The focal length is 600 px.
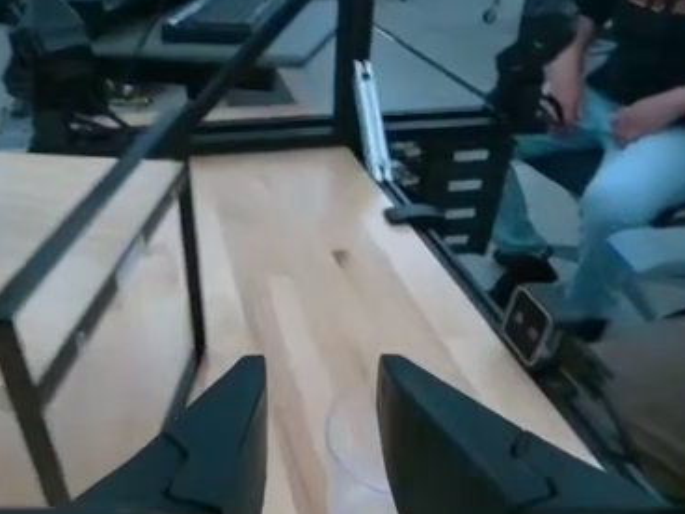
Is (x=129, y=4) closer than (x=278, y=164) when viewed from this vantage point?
No

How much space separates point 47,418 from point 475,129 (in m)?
0.773

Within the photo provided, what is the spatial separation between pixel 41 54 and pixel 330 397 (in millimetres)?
489

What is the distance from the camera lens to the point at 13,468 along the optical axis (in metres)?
0.333

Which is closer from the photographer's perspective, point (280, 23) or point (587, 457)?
point (587, 457)

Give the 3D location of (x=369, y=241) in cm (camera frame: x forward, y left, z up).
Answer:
(60.2, -2.4, 1.5)

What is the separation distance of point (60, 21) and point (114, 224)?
0.467 metres

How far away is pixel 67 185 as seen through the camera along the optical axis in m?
0.326

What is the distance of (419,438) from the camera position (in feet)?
0.274

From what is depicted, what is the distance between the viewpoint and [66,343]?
21.7 cm

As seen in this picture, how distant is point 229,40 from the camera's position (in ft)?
3.179

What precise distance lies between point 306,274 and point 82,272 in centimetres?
30.1

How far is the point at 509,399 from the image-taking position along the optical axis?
16.71 inches

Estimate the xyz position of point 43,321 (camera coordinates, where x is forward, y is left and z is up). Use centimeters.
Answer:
(22.1, 11.6, -2.5)

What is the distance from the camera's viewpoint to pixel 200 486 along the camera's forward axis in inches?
2.33

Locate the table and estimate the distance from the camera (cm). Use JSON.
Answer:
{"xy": [293, 248], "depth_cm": 58.1}

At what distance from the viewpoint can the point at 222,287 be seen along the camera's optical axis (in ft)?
1.687

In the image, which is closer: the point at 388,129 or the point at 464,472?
the point at 464,472
